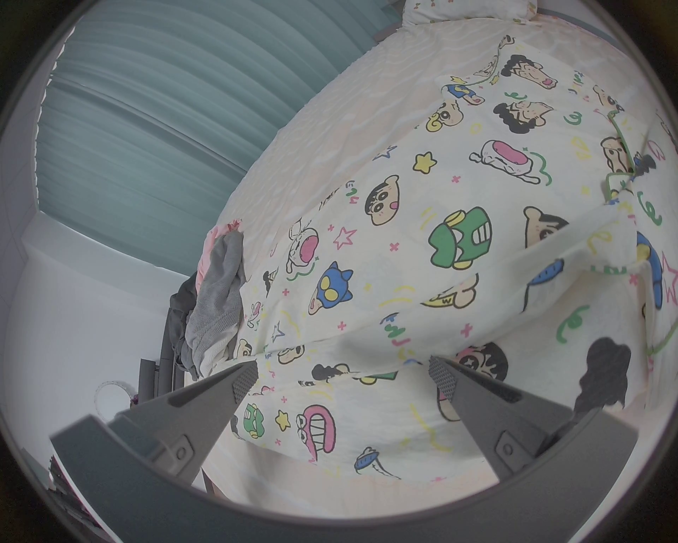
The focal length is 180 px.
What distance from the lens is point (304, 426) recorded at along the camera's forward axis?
0.439 feet

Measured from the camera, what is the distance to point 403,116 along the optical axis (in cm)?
18.7

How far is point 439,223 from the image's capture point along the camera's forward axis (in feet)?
0.411

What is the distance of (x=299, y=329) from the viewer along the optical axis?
7.29 inches

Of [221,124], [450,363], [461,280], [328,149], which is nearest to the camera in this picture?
[450,363]

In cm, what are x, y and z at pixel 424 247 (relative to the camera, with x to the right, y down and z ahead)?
(6.4, -1.8, 12.9)

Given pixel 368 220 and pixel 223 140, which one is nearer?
pixel 368 220

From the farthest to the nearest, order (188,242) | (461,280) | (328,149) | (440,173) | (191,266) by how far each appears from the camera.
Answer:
(191,266)
(188,242)
(328,149)
(440,173)
(461,280)

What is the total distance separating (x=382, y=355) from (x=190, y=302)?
0.671 metres

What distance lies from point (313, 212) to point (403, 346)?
0.188 metres

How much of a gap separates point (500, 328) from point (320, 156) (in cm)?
35.1

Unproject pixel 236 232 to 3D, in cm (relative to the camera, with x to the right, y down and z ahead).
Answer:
(-29.3, -11.3, 47.3)

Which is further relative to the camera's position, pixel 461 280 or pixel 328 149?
pixel 328 149

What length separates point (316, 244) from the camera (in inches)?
8.01

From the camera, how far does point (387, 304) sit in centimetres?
13.4

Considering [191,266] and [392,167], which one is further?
[191,266]

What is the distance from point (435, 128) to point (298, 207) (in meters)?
0.221

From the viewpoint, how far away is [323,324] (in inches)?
6.52

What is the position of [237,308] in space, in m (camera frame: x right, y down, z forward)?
(-0.181, 0.064, 0.296)

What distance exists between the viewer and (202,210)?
1359 millimetres

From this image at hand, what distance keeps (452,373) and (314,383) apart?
4.62 inches

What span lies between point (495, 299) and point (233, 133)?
1.549m

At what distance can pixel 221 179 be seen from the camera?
47.31 inches
